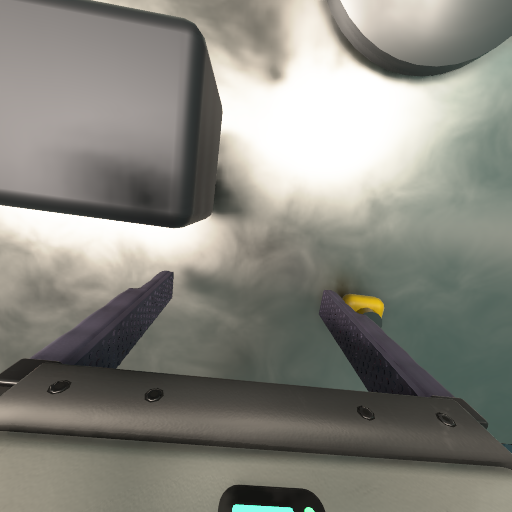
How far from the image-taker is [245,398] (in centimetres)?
6.6

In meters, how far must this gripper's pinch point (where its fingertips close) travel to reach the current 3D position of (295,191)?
0.10

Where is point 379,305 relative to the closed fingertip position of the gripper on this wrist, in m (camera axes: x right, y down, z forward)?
(0.115, 0.011, 0.003)

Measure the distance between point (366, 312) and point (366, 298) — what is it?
0.053ft

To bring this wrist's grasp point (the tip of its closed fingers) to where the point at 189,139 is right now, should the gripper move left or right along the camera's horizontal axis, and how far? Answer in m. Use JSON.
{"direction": "left", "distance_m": 0.020}

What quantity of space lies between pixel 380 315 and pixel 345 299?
34 mm

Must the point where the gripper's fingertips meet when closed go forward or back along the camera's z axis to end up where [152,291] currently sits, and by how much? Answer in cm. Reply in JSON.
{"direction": "back", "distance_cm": 5.2}

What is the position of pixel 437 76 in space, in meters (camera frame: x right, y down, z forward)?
(0.153, -0.151, 0.199)

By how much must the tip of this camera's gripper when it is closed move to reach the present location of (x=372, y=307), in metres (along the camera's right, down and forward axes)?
(0.109, 0.013, 0.002)

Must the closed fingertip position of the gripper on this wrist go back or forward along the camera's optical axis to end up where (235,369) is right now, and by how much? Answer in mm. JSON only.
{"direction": "forward", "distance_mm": 48}

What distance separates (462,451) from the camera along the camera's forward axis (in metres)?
0.06

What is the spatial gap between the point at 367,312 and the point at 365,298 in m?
0.01

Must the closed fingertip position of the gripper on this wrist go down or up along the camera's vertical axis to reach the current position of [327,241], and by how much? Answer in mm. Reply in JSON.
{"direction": "up", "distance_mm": 47}

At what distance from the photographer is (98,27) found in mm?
84

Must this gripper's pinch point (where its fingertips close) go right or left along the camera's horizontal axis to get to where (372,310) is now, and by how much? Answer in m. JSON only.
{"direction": "right", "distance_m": 0.107}

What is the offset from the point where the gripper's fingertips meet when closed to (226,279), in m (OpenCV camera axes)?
(-0.022, -0.010, 0.026)

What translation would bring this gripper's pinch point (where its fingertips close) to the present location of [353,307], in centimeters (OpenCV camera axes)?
(9.2, 1.2, 0.2)

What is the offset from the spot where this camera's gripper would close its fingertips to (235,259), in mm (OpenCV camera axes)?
(-13, -29, 22)

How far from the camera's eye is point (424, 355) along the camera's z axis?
25.9cm

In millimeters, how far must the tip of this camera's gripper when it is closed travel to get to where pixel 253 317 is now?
47
